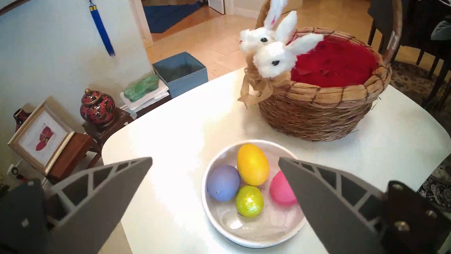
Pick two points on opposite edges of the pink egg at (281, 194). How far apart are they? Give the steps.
Actual size ≈ 3.8 cm
Opposite edges: (273, 178), (288, 206)
Apparent size = √((288 − 273)² + (206 − 178)²) = 32 px
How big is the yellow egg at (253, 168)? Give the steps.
Actual size ≈ 5.4 cm
Opposite edges: (244, 144), (260, 184)
Apparent size = √((260 − 244)² + (184 − 144)²) = 43 px
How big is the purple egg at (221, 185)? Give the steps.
Actual size ≈ 4.6 cm
Opposite edges: (217, 200), (228, 164)
Apparent size = √((228 − 217)² + (200 − 164)²) = 38 px
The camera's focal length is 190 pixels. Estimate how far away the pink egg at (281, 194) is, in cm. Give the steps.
Distance = focal length × actual size / apparent size = 190 × 3.8 / 32 = 22.6 cm
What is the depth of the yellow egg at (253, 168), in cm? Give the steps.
Distance = focal length × actual size / apparent size = 190 × 5.4 / 43 = 23.9 cm
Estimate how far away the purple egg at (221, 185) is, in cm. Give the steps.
Distance = focal length × actual size / apparent size = 190 × 4.6 / 38 = 23.0 cm
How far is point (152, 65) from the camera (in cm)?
156.8
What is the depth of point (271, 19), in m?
0.271
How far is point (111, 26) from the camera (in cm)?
118.4
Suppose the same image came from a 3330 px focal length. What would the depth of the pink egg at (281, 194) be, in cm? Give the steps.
Distance = focal length × actual size / apparent size = 3330 × 3.8 / 32 = 395.4 cm
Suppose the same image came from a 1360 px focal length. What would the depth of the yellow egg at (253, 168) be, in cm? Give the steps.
Distance = focal length × actual size / apparent size = 1360 × 5.4 / 43 = 170.8 cm
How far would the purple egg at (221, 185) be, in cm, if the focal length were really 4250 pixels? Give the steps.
Distance = focal length × actual size / apparent size = 4250 × 4.6 / 38 = 514.5 cm
